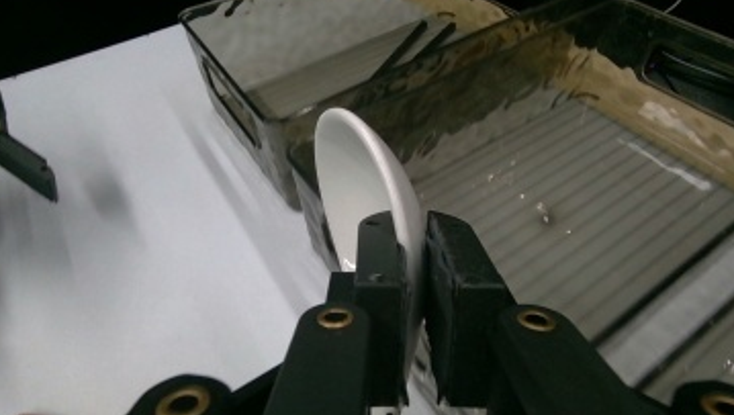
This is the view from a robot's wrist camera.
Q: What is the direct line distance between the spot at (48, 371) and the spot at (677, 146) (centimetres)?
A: roughly 41.0 cm
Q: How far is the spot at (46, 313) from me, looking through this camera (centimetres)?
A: roughly 25.3 cm
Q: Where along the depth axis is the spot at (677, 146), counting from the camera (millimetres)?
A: roughly 305 mm
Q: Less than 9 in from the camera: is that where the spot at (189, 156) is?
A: no
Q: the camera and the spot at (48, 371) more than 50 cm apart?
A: no
